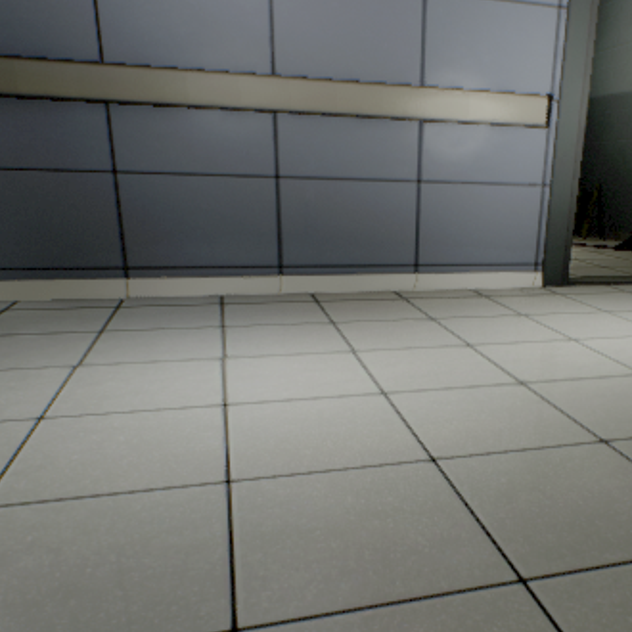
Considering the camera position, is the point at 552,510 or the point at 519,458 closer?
the point at 552,510

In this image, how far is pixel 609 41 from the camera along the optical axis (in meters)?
6.94

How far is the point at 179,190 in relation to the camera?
137 inches

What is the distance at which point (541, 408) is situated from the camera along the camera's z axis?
1.82m

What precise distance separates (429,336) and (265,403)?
103 cm

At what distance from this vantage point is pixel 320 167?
354 cm

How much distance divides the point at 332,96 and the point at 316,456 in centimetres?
240

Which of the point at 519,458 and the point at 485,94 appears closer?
the point at 519,458

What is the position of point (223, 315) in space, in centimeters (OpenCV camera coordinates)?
(-43, 1, 312)

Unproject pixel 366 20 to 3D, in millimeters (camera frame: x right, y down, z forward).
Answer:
(296, -1554, 3404)

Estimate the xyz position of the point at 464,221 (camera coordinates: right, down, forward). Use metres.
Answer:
(0.92, -0.57, 3.72)

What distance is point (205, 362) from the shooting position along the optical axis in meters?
2.35

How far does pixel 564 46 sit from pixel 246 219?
6.89 ft

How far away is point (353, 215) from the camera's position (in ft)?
11.9

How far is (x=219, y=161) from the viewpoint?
3.46 meters

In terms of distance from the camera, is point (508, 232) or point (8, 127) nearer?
point (8, 127)

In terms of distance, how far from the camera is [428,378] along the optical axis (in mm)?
2129

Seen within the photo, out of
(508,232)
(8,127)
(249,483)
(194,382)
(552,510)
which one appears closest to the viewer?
(552,510)

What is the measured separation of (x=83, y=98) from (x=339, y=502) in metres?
2.67

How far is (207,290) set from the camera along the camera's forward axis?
3579 mm

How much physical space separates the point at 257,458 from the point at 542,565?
755mm

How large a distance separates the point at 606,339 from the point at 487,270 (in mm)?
1289

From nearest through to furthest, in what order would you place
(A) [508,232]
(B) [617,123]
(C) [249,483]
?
(C) [249,483], (A) [508,232], (B) [617,123]
